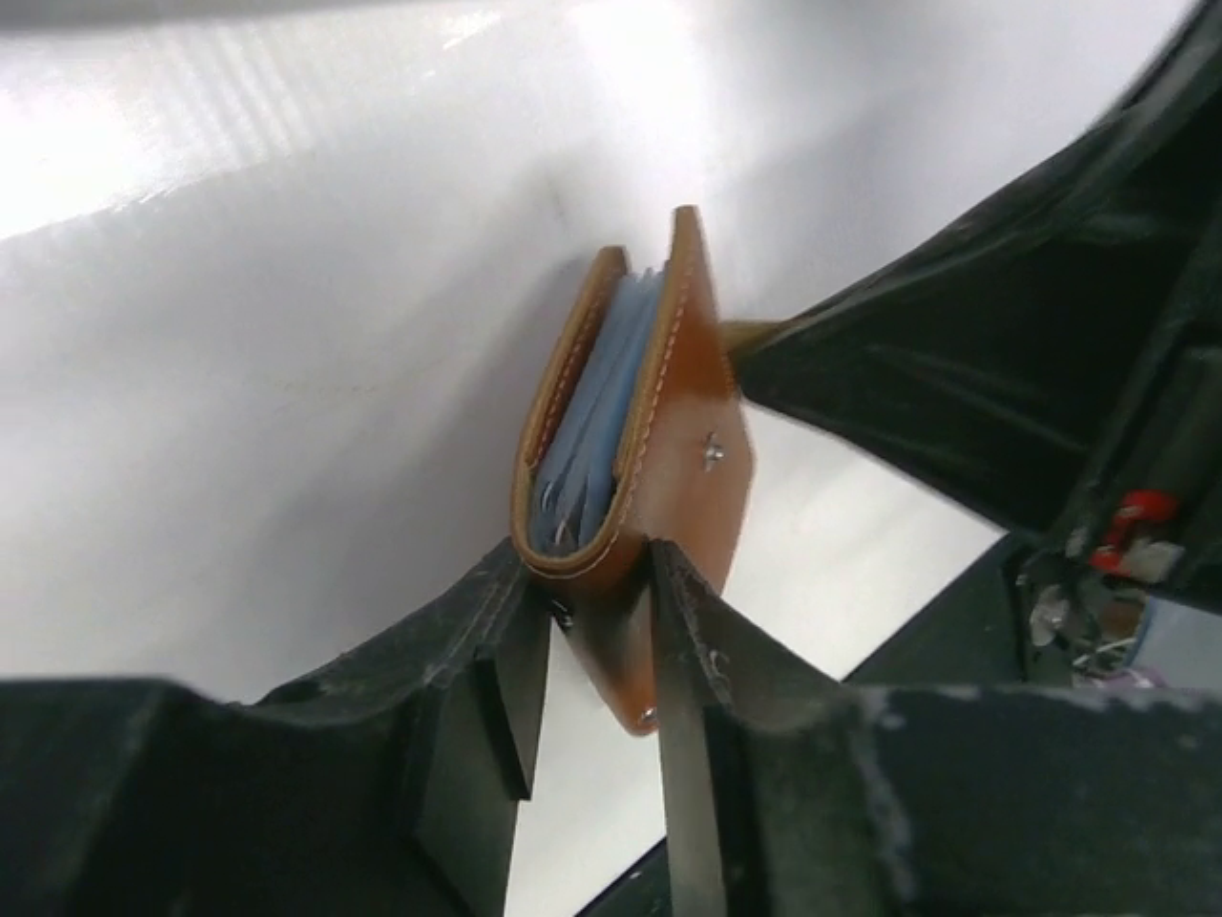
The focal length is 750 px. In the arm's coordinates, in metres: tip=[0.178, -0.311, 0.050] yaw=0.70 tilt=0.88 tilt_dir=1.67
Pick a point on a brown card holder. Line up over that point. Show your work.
Brown card holder: at (684, 463)
Going straight down, the gripper lands at: (502, 498)
Gap right in the image ≈ 0.017 m
Gap up in the image ≈ 0.016 m
Image right, in the arm's axes = (cos(yaw), sin(yaw)) = (cos(0.70), sin(0.70)) = (0.765, 0.644)
Image up, in the arm's axes = (-sin(yaw), cos(yaw)) = (-0.644, 0.765)
Move = gap right × image right + gap up × image up = 0.017 × (0.765, 0.644) + 0.016 × (-0.644, 0.765) = (0.003, 0.023) m
New position = tip + move = (0.178, -0.311) + (0.003, 0.023) = (0.181, -0.288) m
Length of the move = √(0.003² + 0.023²) = 0.023 m
Lined up to begin with (within 0.02 m)? 0.023 ≥ 0.02, so no
